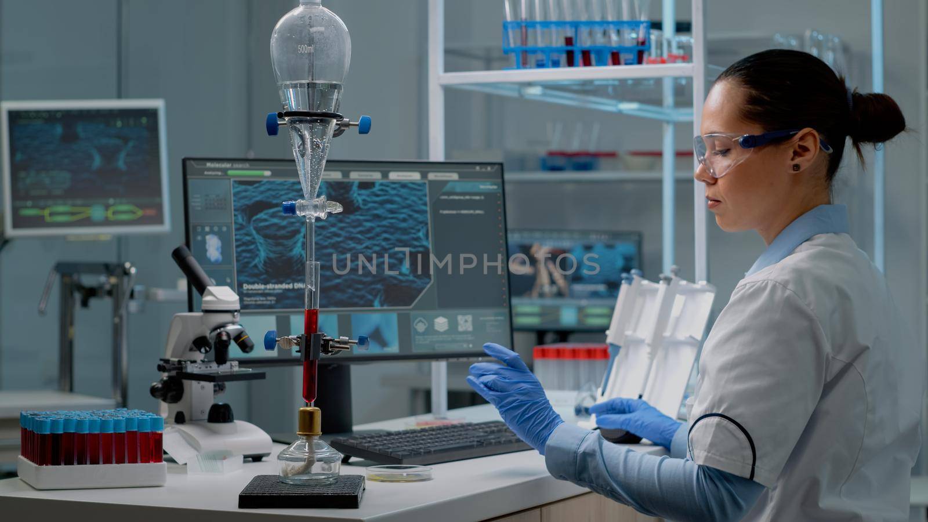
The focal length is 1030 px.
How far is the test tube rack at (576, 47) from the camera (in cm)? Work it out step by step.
Opposite edges: (502, 44), (649, 44)
True size: about 33.1 cm
Apparent size = 649 - 502 = 147 px
Depth = focal length * true size / apparent size = 1030 * 33.1 / 147 = 231.9 cm
